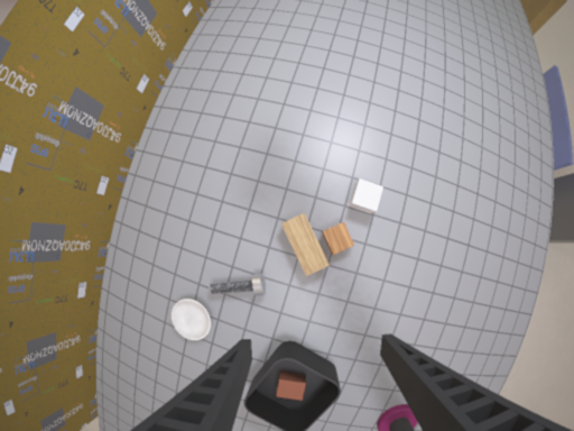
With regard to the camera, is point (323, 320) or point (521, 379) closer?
point (323, 320)

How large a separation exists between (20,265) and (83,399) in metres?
0.541

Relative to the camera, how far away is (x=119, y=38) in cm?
40.3

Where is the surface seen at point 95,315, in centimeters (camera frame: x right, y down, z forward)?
(-56.1, 29.5, 58.1)

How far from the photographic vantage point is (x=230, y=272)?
450 mm

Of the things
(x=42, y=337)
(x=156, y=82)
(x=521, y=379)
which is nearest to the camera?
(x=42, y=337)

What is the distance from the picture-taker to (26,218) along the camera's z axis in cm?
32.2

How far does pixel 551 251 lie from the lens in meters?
1.197

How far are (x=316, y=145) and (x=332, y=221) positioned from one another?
140 mm

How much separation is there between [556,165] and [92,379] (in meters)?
2.448

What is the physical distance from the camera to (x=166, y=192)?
472mm

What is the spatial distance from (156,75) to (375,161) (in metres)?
0.610

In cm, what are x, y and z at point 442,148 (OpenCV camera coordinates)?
(30.6, -13.1, 43.9)

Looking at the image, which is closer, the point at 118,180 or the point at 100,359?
the point at 100,359

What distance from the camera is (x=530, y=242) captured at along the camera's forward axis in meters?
0.405

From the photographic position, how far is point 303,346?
0.427 m

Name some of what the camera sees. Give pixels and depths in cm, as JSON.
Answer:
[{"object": "block", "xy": [305, 244], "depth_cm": 40.9}, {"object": "bin", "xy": [290, 409], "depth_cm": 41.6}, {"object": "bowl", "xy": [191, 319], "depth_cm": 44.4}, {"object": "bolt", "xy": [241, 286], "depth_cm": 41.9}, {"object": "cube", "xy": [366, 196], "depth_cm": 40.1}]

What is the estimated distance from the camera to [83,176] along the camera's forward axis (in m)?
0.460
